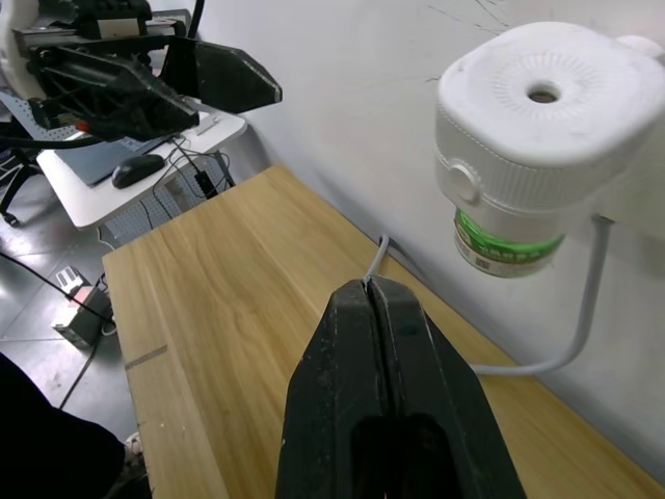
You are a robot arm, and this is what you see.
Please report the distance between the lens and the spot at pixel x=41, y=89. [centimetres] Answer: Estimated at 17.8 cm.
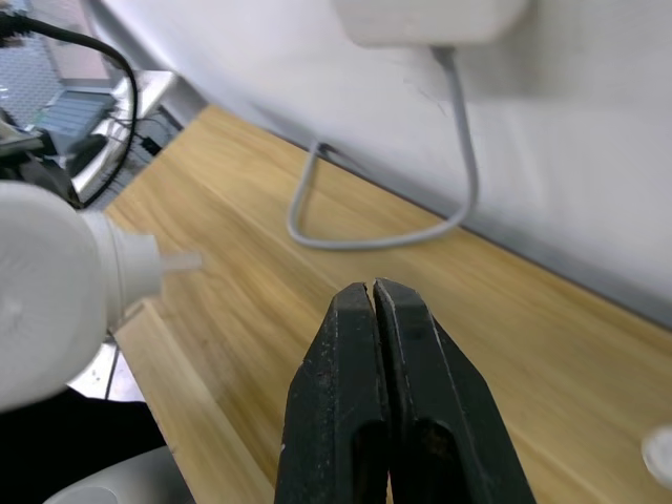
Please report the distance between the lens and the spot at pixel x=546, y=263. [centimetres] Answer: Estimated at 31.7 cm.
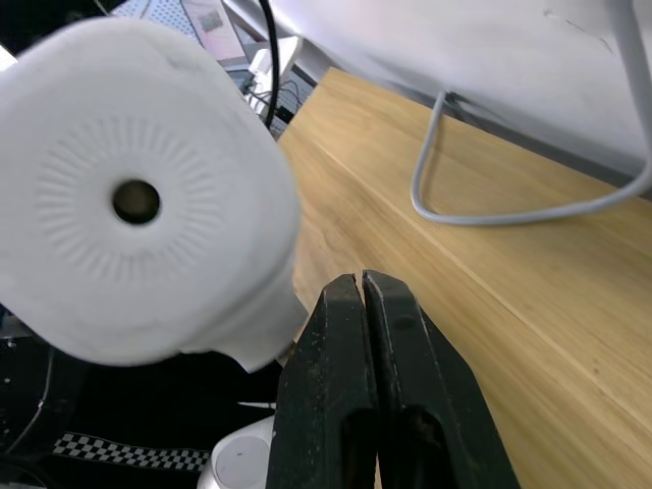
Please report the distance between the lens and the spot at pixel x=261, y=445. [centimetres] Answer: Estimated at 39.6 cm.
